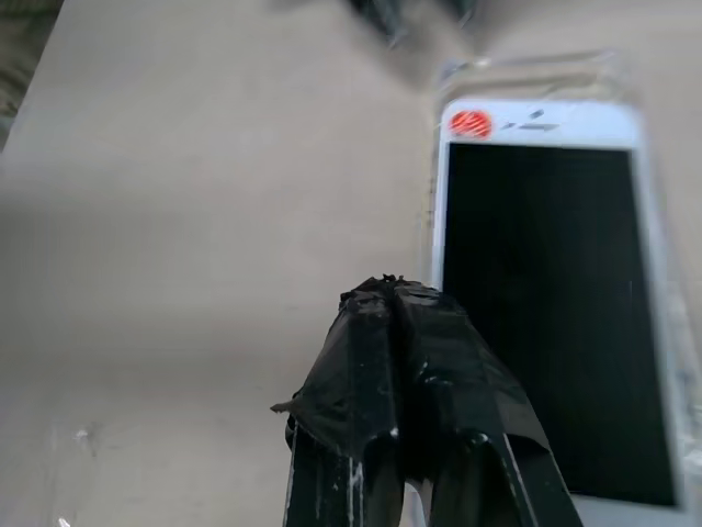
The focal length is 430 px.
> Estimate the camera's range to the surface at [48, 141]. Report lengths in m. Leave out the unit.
0.16
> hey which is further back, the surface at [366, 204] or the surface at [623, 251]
surface at [366, 204]
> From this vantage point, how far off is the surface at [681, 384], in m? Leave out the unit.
0.10
